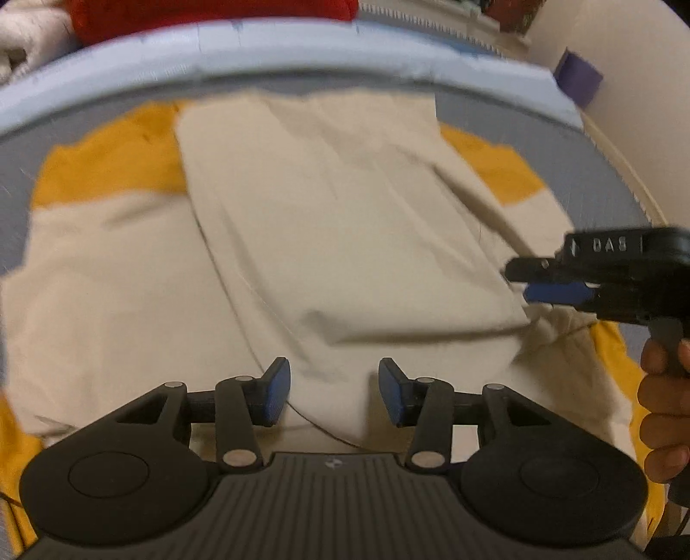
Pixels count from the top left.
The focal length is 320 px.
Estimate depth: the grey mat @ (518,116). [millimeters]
Close to 558mm.
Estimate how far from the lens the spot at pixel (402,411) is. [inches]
The depth is 3.8in.
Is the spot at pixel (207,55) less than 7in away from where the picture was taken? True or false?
False.
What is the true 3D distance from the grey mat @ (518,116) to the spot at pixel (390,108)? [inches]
Roughly 18.7in.
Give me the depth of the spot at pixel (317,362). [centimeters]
Maybe 17.3cm.
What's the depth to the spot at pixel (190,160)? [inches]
It's about 8.4in away.
